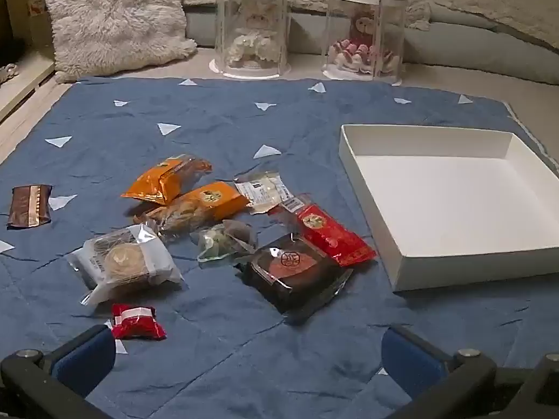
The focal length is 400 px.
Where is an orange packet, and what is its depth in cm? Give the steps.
Position in the image: (166, 180)
Edges: (154, 165), (178, 196)
Size in the image = √((178 - 154)² + (196 - 165)²) = 39 px
Physical size ≈ 4.9 cm
Depth = focal length · physical size / size in the image = 400 · 4.9 / 39 = 50.3 cm
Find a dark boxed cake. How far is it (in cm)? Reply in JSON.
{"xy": [293, 270], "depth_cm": 37.7}
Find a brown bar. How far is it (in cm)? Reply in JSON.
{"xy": [29, 207], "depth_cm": 44.2}
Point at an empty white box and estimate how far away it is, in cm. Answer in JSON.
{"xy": [466, 208], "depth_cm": 49.4}
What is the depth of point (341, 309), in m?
0.38
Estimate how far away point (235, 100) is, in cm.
72.5
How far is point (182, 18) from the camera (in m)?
0.90
